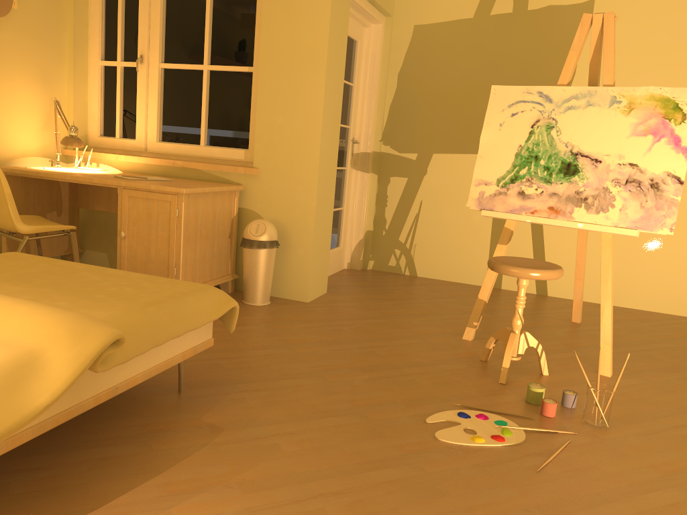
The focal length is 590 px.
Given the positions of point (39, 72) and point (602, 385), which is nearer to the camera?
point (602, 385)

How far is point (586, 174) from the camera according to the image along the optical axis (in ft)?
10.1

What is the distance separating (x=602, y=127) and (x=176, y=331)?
2337 millimetres

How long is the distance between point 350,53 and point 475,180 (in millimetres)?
1810

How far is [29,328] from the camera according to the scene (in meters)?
1.62

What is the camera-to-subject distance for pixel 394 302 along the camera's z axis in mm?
4129

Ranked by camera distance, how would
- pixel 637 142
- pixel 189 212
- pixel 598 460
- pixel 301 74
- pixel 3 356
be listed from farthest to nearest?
pixel 301 74
pixel 189 212
pixel 637 142
pixel 598 460
pixel 3 356

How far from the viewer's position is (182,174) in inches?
161

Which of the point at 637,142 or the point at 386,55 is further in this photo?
the point at 386,55

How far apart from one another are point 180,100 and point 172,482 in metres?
3.09

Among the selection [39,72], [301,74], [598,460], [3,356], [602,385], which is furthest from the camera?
[39,72]

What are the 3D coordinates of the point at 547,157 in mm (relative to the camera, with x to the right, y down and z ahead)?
(1090, -537, 3186)

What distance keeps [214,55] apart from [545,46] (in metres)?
2.46

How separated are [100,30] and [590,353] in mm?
3955

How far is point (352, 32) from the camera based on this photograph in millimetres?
4538

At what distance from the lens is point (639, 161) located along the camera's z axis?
9.66 feet

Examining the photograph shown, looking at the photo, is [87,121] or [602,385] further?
[87,121]

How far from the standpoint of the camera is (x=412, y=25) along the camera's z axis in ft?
15.8

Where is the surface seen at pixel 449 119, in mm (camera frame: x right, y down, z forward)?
(856, -1117, 4819)

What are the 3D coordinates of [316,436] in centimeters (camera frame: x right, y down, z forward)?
(-9, 63, 210)

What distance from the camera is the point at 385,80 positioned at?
4.92m

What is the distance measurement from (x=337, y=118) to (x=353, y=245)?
1.44 m

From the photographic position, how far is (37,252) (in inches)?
148
